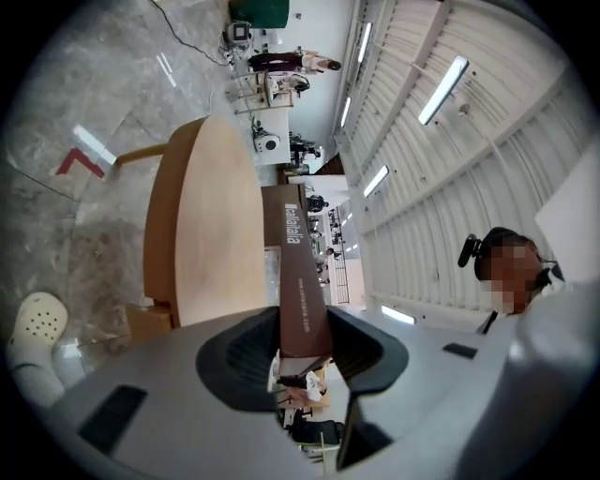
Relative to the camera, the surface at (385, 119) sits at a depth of 204 cm.
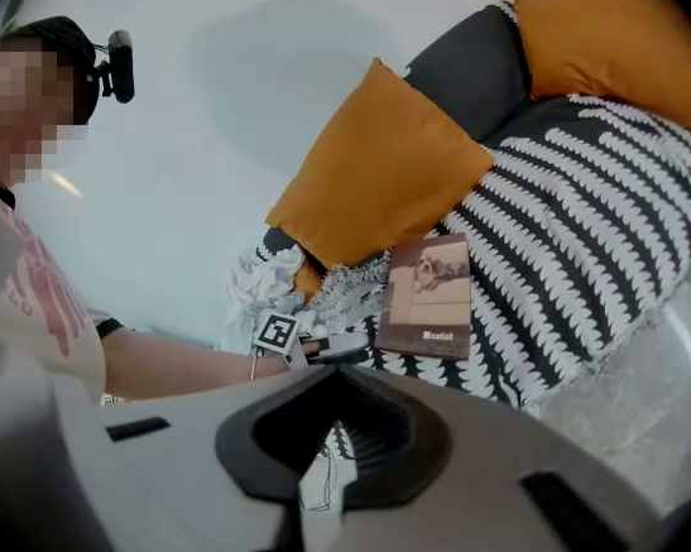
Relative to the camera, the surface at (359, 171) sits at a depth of 38 cm.
